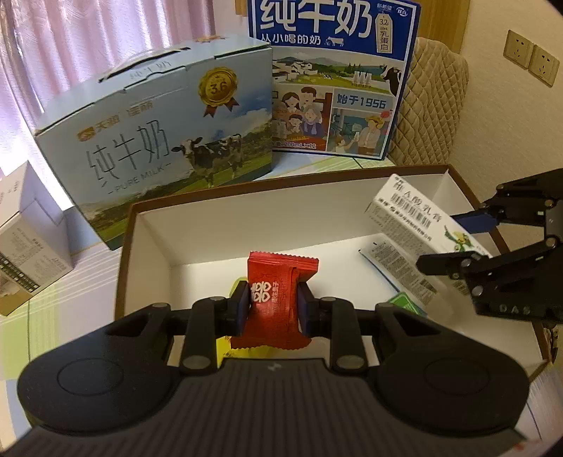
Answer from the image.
(1) How far off is the spot at pixel 305,298 from the brown-rimmed open box at pixel 246,229? Measure in millimeters.
Solution: Roughly 164 mm.
(2) Need depth of the spot at pixel 146,415 from the camera. Measure in millimeters.
Solution: Roughly 39 mm.
(3) Quick one: depth of the brown-rimmed open box at pixel 246,229? Measure in millimeters.
Solution: Roughly 274 mm.
(4) Report the point-to-point distance between the flat printed packet at pixel 394,274 and the red sachet at pixel 278,278. Measure in millimeters.
Solution: Roughly 203 mm.
(5) How far is the red sachet at pixel 278,278 from me, looking through this camera? Measure in millimeters.
Solution: Roughly 147 mm.
(6) If you measured from the camera, would the flat printed packet at pixel 394,274 or the spot at pixel 305,298 be closer?
Solution: The spot at pixel 305,298.
(7) Range to the spot at pixel 411,323? Measure in millimeters.
Solution: Roughly 81 mm.
(8) How far does the spot at pixel 229,174 lie from the point of view of this shot? Measure in millimeters.
Solution: Roughly 359 mm.
